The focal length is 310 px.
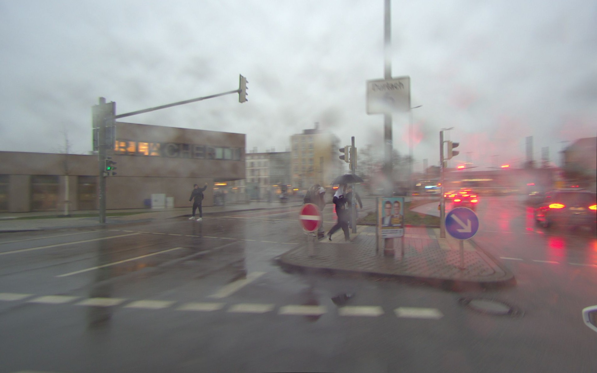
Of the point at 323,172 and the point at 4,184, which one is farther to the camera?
the point at 4,184

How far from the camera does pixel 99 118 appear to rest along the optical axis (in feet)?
51.4

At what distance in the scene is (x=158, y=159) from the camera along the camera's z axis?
28895mm

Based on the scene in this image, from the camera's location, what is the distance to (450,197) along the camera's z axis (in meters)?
5.74

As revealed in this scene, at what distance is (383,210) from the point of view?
269 inches

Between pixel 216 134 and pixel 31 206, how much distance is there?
53.3 ft

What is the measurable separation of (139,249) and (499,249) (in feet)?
95.8

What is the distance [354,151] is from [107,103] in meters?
15.0

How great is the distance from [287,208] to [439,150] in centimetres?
339

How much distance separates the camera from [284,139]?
6.69 meters

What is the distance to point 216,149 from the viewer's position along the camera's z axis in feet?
105

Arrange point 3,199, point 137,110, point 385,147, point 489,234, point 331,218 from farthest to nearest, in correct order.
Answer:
point 3,199 → point 137,110 → point 385,147 → point 331,218 → point 489,234

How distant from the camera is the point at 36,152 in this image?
2430 cm

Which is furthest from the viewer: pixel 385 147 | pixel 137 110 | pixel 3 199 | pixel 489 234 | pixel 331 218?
pixel 3 199

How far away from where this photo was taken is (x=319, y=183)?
6517 millimetres

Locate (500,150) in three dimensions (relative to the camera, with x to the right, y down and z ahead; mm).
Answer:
(3516, -651, 5404)

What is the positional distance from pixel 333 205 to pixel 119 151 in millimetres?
27092

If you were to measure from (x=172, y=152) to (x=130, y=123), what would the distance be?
4.18 m

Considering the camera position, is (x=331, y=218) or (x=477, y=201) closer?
(x=477, y=201)

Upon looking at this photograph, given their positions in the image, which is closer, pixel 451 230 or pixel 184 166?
pixel 451 230

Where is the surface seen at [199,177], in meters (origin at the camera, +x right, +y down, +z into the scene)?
(-10.23, -1.04, 30.81)

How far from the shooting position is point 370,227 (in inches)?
256

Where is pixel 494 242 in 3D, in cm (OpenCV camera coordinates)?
(339, 91, 536)
